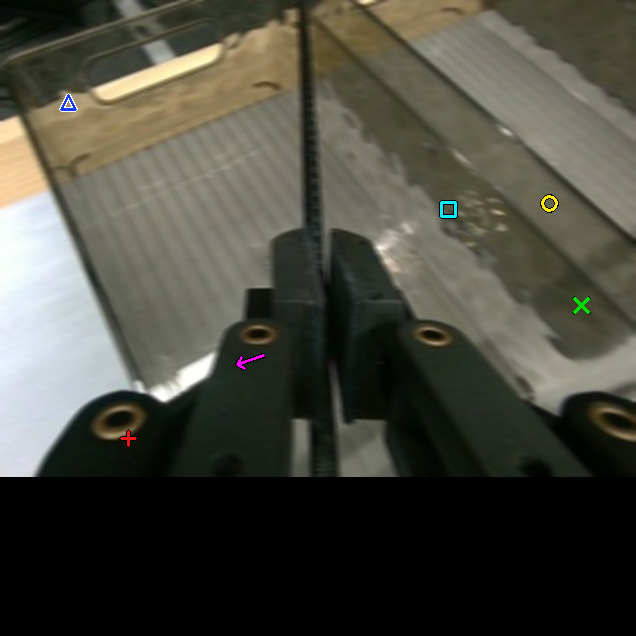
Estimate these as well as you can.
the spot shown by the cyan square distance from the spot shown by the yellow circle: 4.2 cm
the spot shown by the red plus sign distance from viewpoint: 5.2 cm
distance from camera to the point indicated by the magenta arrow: 6.3 cm
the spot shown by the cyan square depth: 21.2 cm
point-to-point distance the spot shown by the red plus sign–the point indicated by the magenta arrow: 1.8 cm
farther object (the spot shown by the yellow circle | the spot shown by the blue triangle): the spot shown by the blue triangle
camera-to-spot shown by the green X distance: 17.2 cm
